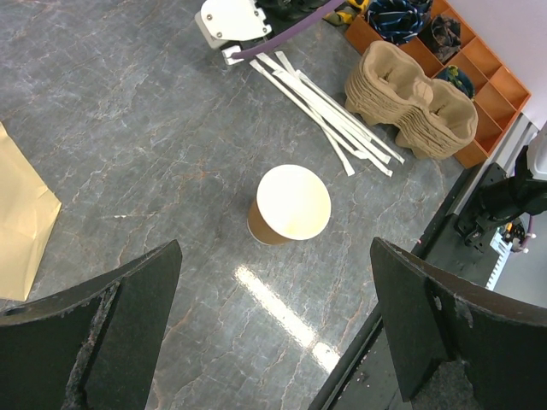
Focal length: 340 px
Centering the tool tip on the kraft paper bag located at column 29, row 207 calls for a sideways translation of 0.22m left.
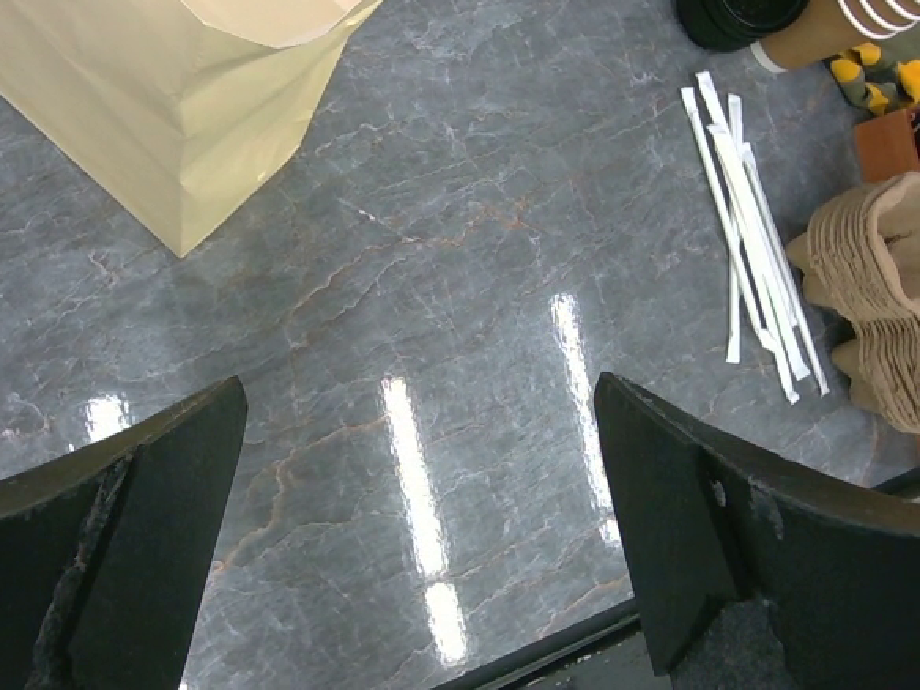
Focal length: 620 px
Centering the tool tip on the kraft paper bag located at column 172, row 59 calls for a sideways translation of 0.06m left.
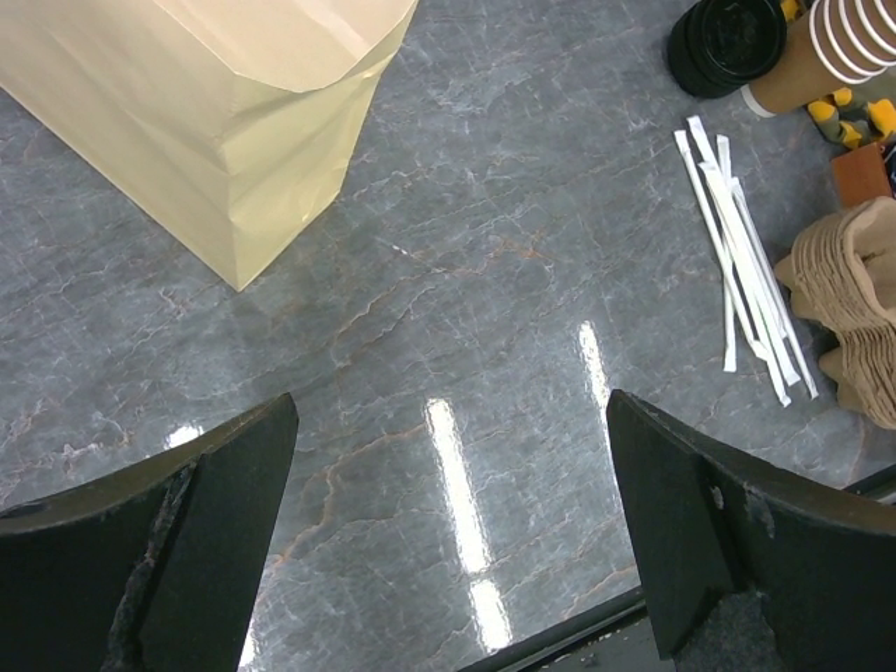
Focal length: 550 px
Centering the tool tip on the kraft paper bag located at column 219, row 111 calls for a sideways translation of 0.06m left.
